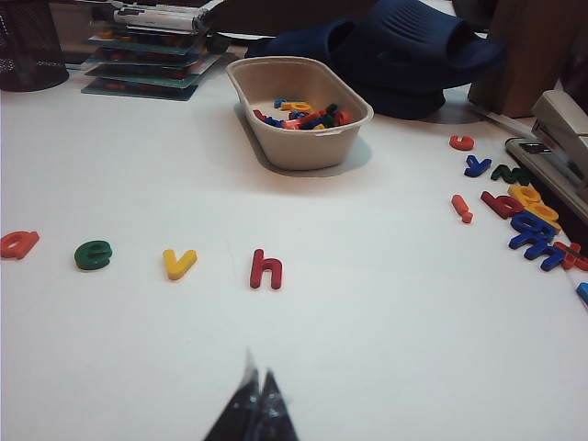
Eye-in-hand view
distant one of the point at (533, 310), the point at (574, 23): the point at (574, 23)
the point at (202, 385) depth value: 21.6 cm
farther from viewpoint the point at (449, 386) vs the point at (243, 288): the point at (243, 288)
Distance (the point at (243, 288), the point at (493, 50)): 37.8 cm
